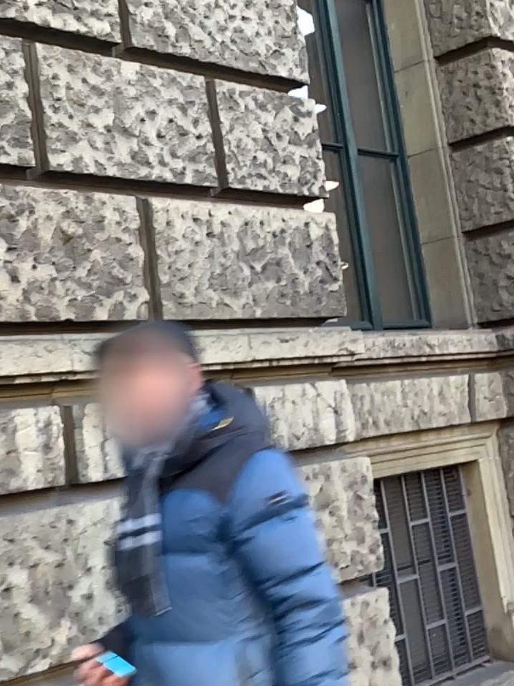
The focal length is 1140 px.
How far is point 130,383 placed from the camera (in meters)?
2.42

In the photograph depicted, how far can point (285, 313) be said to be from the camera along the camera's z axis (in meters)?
4.52

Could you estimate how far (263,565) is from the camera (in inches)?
90.4

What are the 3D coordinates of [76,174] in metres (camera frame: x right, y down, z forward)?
(-0.60, -0.56, 3.76)

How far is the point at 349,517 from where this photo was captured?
4.58 metres

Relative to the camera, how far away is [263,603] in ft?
7.62

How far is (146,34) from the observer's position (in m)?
4.13

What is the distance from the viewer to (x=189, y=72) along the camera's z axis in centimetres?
429

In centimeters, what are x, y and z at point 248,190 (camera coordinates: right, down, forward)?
(-3, -60, 445)

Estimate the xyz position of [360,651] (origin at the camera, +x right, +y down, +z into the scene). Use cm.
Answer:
(39, 116, 451)

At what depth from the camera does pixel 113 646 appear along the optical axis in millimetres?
2433

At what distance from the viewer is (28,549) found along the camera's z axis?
11.0ft
